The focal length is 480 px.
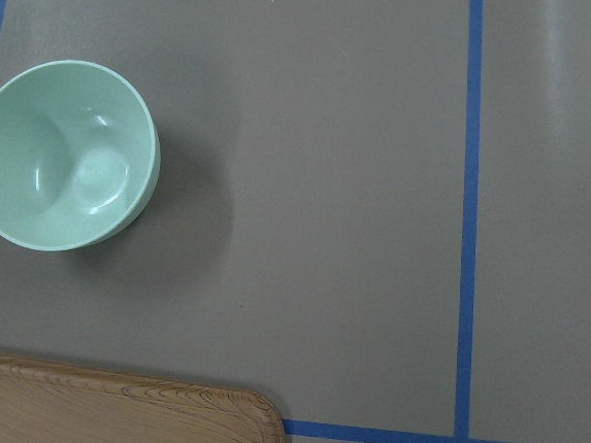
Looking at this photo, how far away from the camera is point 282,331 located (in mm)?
353

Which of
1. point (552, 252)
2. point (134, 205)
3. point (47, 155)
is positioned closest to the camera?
point (134, 205)

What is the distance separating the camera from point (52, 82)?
13.66 inches

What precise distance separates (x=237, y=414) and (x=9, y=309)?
19.7 cm

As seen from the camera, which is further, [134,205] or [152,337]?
[152,337]

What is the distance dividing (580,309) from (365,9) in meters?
0.28

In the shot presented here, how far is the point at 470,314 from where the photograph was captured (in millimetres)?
345

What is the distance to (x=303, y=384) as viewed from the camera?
345mm

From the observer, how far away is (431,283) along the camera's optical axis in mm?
351

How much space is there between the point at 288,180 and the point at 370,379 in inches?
6.30

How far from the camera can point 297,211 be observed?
1.208 ft

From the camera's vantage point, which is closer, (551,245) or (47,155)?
(551,245)

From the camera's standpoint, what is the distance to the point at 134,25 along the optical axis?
40.8 centimetres

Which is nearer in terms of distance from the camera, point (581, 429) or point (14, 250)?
point (581, 429)

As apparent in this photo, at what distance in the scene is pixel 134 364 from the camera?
1.171 feet

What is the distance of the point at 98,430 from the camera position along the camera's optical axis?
0.34 meters

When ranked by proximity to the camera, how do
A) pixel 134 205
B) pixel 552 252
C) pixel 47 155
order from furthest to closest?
1. pixel 47 155
2. pixel 552 252
3. pixel 134 205

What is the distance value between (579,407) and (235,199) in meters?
0.29

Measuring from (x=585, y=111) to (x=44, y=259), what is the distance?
0.43 metres

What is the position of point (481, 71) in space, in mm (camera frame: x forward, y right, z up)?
(376, 145, 117)

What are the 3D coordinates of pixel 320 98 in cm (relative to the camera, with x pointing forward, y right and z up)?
(38.3, 2.0, 9.8)

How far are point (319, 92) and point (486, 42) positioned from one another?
0.14 meters

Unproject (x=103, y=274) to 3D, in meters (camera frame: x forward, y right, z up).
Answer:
(0.371, -0.148, -0.041)
